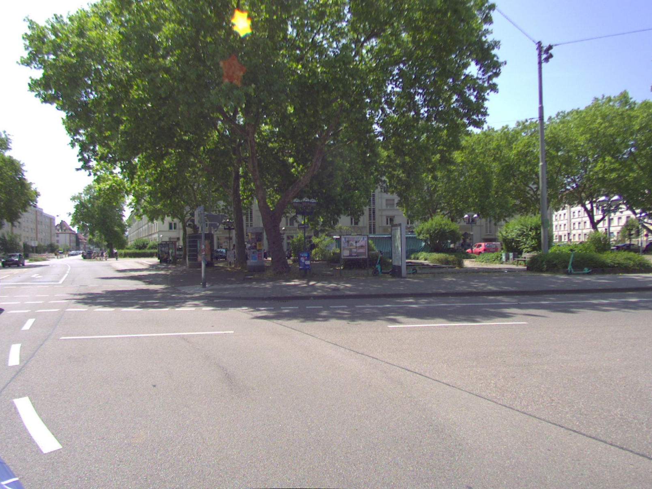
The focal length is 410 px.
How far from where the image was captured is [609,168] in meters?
46.5

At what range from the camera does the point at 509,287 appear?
16.2 metres

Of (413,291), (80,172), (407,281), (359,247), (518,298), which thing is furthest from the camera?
(80,172)

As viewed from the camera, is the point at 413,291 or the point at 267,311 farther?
the point at 413,291

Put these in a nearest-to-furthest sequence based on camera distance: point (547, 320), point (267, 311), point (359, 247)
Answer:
1. point (547, 320)
2. point (267, 311)
3. point (359, 247)

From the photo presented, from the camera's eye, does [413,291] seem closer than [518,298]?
No

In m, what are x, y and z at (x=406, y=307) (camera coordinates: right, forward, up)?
(2.34, 12.04, -1.77)

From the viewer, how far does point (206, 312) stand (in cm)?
1078

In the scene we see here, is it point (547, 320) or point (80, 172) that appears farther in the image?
point (80, 172)

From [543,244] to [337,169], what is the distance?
14437 mm

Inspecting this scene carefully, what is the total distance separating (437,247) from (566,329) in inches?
1196

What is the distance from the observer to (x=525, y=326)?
8616 millimetres

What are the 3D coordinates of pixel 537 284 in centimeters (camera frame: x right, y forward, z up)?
(845, 1694, -157)

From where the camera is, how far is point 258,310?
36.9ft

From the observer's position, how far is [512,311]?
1098 cm

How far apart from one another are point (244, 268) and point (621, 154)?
1775 inches

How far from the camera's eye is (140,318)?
9536mm

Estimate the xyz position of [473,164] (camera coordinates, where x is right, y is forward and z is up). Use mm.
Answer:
(16733, 47646, 8867)

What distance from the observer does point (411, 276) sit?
2006cm

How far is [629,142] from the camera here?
46391 millimetres

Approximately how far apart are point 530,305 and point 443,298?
2.54 metres

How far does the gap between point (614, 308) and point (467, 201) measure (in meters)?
39.6

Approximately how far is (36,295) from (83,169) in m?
14.1
